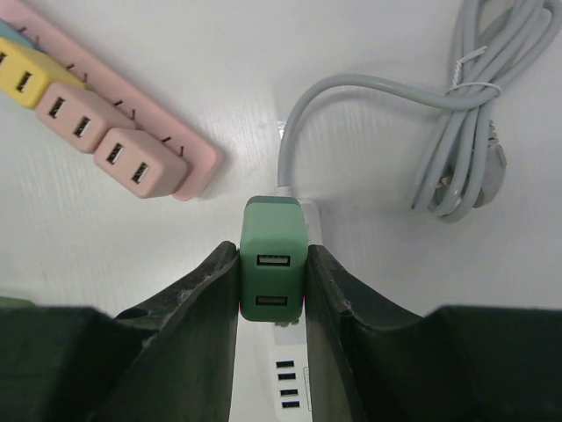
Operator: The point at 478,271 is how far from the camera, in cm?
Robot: Roughly 25.3 cm.
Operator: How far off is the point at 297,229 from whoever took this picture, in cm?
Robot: Roughly 13.2 cm.
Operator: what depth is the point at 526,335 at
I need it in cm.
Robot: Roughly 3.2 cm.
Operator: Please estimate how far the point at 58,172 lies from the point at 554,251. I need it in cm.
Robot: Roughly 38.2 cm.
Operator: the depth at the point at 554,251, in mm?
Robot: Roughly 247 mm.
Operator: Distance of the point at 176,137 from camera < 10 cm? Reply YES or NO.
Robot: NO.
